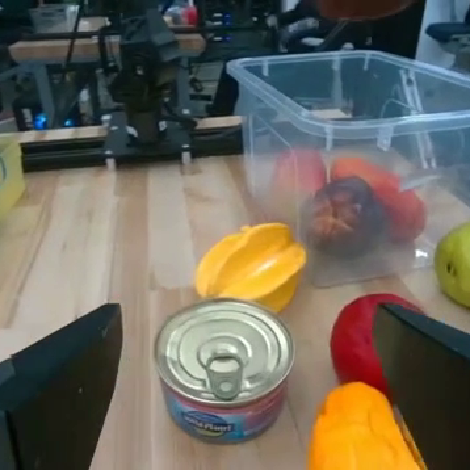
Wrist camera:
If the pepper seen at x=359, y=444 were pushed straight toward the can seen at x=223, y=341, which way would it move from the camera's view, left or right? Left.
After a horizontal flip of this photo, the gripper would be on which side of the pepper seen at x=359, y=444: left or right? Right.
